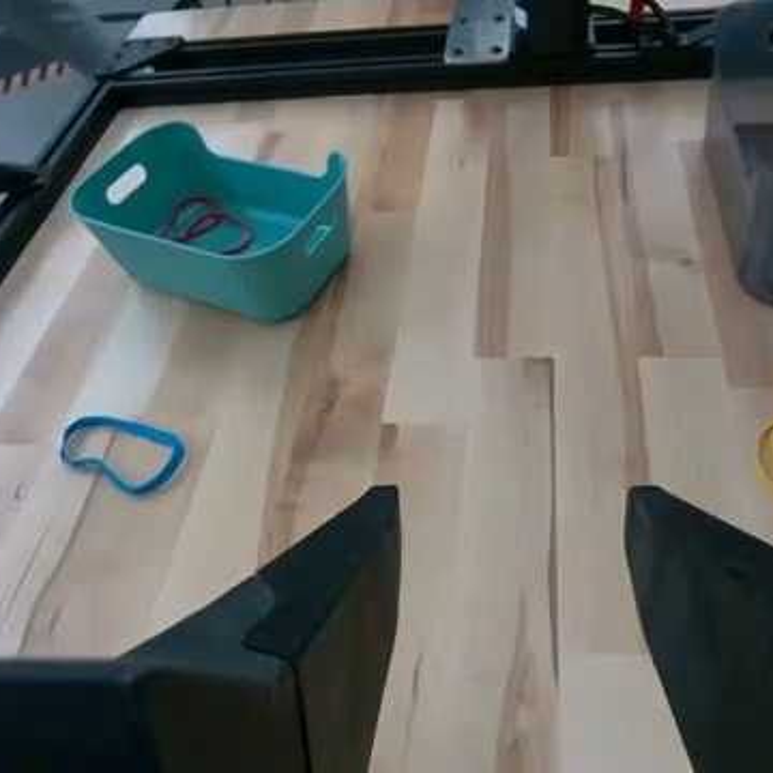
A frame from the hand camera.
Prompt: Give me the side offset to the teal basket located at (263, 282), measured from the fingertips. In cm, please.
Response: Left by 11.3 cm.

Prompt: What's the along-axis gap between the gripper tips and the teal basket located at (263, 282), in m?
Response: 0.274 m.

